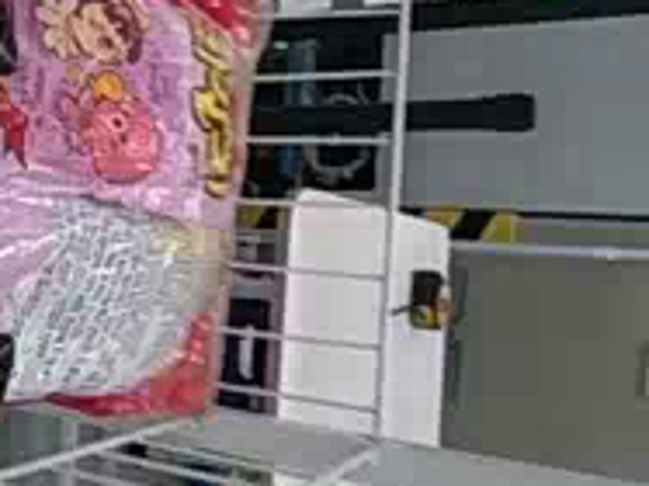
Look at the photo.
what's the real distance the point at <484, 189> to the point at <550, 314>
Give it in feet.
about 1.1 ft

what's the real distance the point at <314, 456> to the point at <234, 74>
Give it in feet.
about 0.5 ft

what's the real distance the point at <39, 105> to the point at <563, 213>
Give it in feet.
about 5.8 ft

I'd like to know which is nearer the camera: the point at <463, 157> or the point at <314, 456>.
the point at <314, 456>

